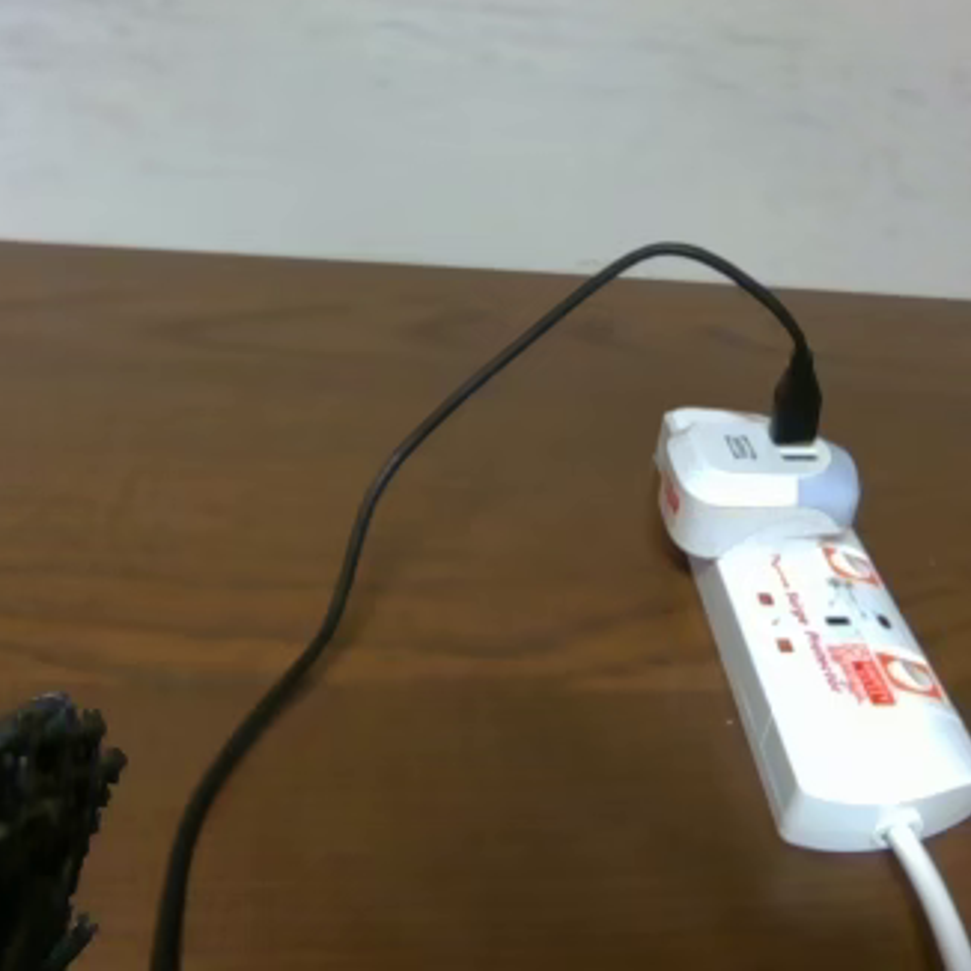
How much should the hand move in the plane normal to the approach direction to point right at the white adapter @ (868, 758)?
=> Right 3.5 inches, then down 5.1 inches
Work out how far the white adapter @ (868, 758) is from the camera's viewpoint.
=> 10.9 inches
